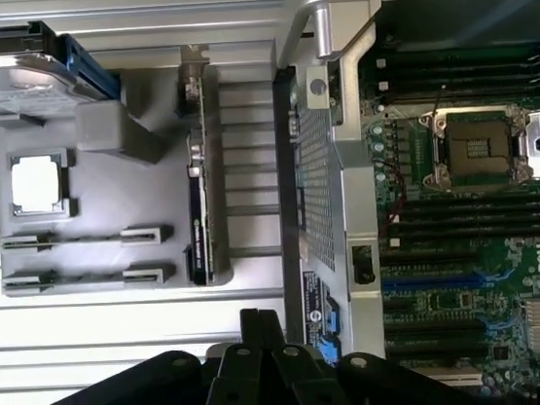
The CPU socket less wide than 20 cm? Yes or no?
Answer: Yes.
